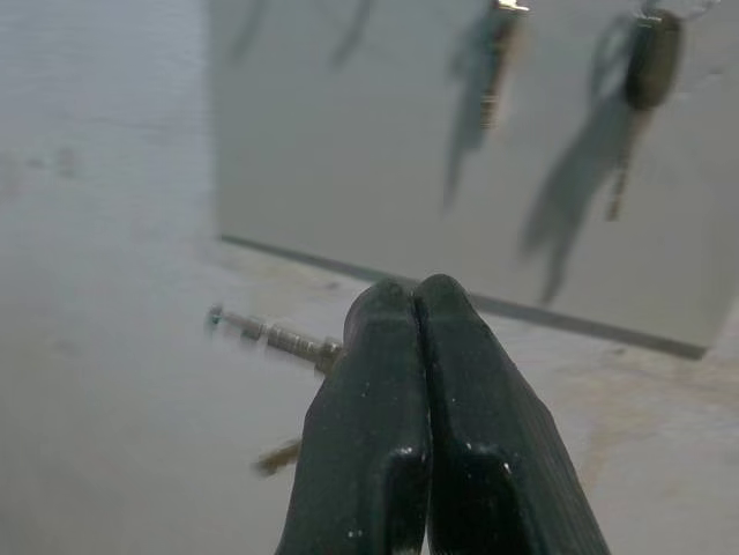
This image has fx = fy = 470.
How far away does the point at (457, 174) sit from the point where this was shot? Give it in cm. That's 25cm.
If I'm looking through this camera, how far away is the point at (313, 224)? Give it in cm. Close to 30cm.
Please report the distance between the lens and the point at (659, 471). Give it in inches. It's 10in away.
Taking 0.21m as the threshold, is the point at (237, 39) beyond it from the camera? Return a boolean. true
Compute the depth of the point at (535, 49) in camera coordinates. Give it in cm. Looks like 21cm.
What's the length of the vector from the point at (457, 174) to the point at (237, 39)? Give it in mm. About 155mm.
